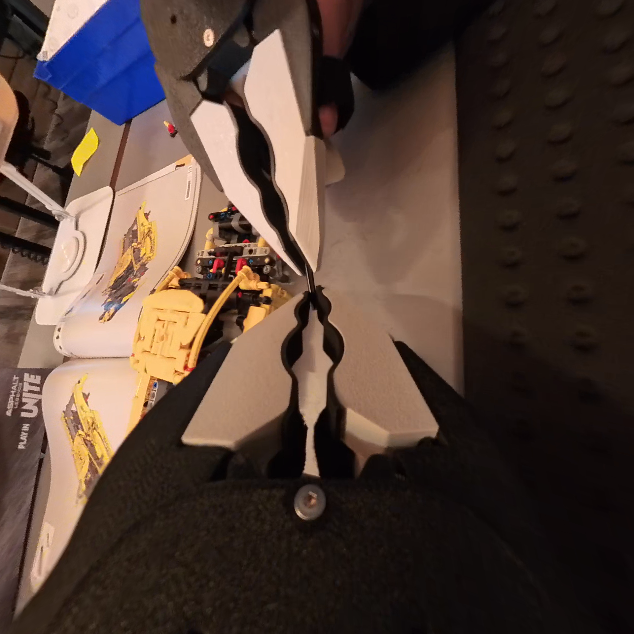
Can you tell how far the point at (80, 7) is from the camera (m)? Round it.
Close to 0.35 meters.
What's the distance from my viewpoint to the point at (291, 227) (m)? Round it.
0.14 meters.
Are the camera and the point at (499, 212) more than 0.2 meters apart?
no
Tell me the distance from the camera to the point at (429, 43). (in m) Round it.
I'd estimate 0.20 meters.
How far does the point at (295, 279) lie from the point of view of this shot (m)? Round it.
It's 0.23 meters away.
